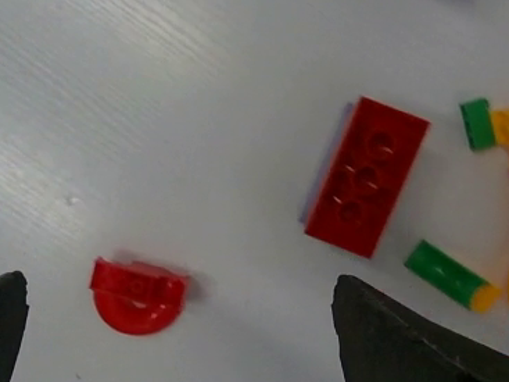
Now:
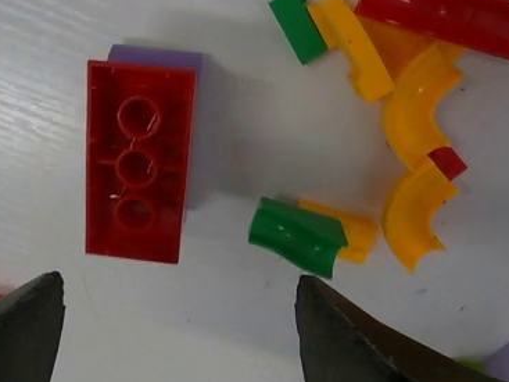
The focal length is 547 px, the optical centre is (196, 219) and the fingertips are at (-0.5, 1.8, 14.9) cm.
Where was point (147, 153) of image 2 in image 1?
[377, 171]
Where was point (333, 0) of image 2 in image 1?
out of view
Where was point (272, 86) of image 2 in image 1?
[446, 161]
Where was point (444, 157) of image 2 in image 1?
out of view
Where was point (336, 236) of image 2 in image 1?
[476, 278]
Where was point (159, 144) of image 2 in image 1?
[387, 167]
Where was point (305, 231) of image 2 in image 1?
[455, 268]
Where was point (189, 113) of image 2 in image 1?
[416, 150]
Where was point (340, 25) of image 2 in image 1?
out of view
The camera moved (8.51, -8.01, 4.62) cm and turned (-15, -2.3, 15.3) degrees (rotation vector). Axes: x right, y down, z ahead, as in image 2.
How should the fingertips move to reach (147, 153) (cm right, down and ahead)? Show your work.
Match in image 1: (377, 171)
Lens distortion: small
Without the rotation = (377, 171) rotated by (15, 2.3, -15.3) degrees = (375, -35)
Shift in x = 375 − 147 = 228 px
Pixels from centre = 375 − 196 = 179 px
Depth = (focal length × move right − pixels from centre × move ahead) / shift = (547 × 8.51 − 179 × 4.62) / 228 = (4654.97 − 826.98) / 228 = 3827.99 / 228 = 16.8 cm
Right of the camera = (x − centre x) × depth / focal length = (147 − 196) × 16.8 / 547 = -1.5 cm
Down from the camera = (y − centre y) × depth / focal length = (153 − 219) × 16.8 / 547 = -2.0 cm
Offset = (right, down, depth) − fingertips = (-1.5, -2.0, 16.8) − (-0.5, 1.8, 14.9) = (-1.0, -3.8, 1.9) cm
Would closing now pinch that exact spot? no
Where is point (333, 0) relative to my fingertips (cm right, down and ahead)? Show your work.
Match in image 1: out of view, so can't triangulate
Estimated depth ≈ 16.9 cm
Right of the camera = (x − centre x) × depth / focal length = (333 − 196) × 16.9 / 547 = 4.2 cm
Down from the camera = (y − centre y) × depth / focal length = (0 − 219) × 16.9 / 547 = -6.8 cm
Offset = (right, down, depth) − fingertips = (4.2, -6.8, 16.9) − (-0.5, 1.8, 14.9) = (4.7, -8.6, 2.0) cm
Would closing now pinch that exact spot? no
